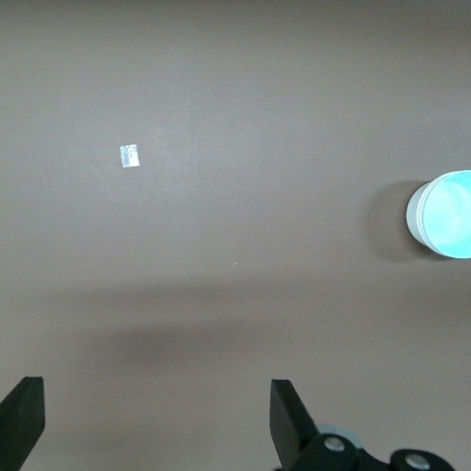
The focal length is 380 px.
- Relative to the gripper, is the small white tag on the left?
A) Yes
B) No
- A)
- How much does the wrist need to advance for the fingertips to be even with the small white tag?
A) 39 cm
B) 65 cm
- A)
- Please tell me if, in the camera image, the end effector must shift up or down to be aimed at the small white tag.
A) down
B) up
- B)
